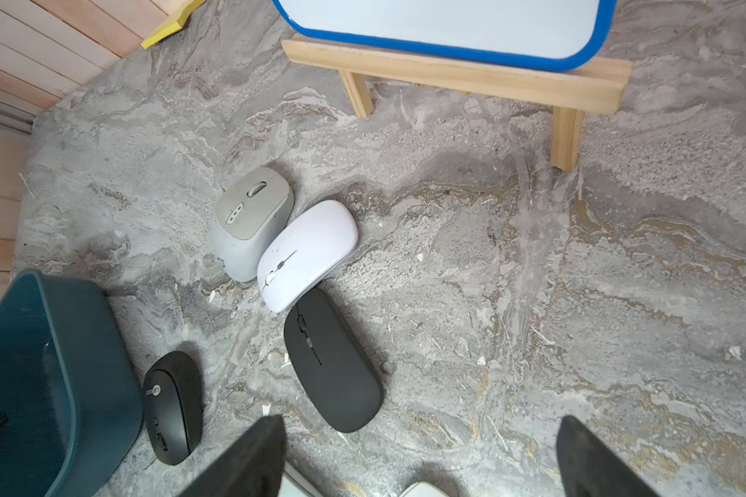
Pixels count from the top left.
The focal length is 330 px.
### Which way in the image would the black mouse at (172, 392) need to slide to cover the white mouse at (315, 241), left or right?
Right

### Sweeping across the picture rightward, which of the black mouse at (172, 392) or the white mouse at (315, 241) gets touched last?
The white mouse

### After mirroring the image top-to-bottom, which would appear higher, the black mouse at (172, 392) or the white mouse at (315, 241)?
The black mouse

